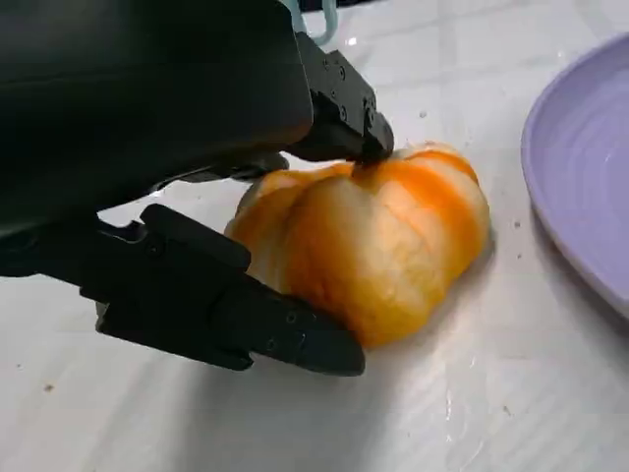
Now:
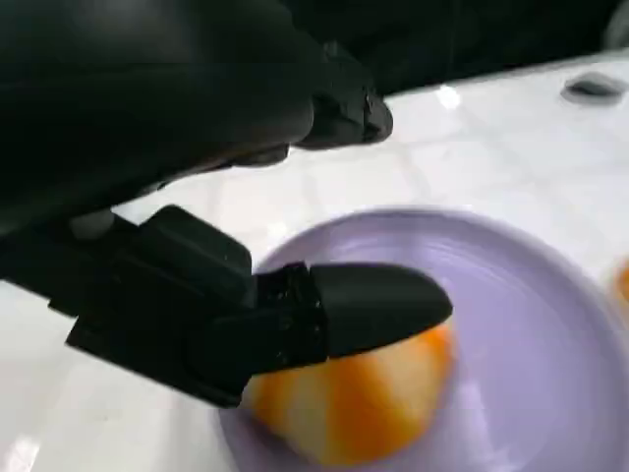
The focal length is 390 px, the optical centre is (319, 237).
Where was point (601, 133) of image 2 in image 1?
out of view
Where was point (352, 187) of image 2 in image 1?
out of view
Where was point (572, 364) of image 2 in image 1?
out of view
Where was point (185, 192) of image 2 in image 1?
[422, 37]
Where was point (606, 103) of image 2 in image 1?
out of view
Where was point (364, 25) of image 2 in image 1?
out of view
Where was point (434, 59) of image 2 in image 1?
out of view
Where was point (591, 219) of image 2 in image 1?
out of view
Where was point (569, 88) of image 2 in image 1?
out of view
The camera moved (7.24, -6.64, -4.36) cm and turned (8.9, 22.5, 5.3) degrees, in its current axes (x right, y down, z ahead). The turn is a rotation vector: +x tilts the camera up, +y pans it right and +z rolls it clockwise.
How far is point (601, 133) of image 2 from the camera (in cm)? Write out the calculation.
In image 1: out of view, so can't triangulate
Depth by eye ≈ 38.8 cm
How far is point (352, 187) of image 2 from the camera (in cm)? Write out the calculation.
In image 1: out of view, so can't triangulate
Depth by eye ≈ 35.6 cm
